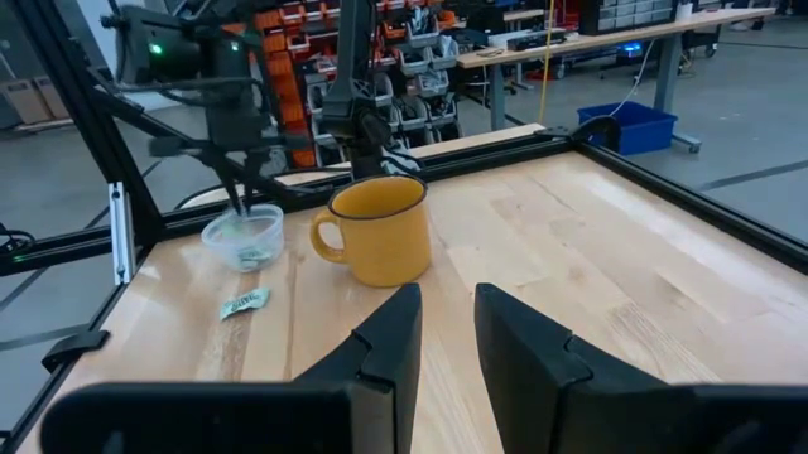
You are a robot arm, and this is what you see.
> The green-and-white Stevia sachet at pixel (250,300) should sit in the middle of the final image. Trimming is not allowed, only adding canvas: which side, right or left?
(1) right
(2) left
2
> With the photo rotated by one half turn, is the green-and-white Stevia sachet at pixel (250,300) to the left or right of the cup?
(1) left
(2) right
2
> Cropping in from just one edge, from which edge, bottom or top, would the green-and-white Stevia sachet at pixel (250,300) survive longer than the cup?
(1) top
(2) bottom
1
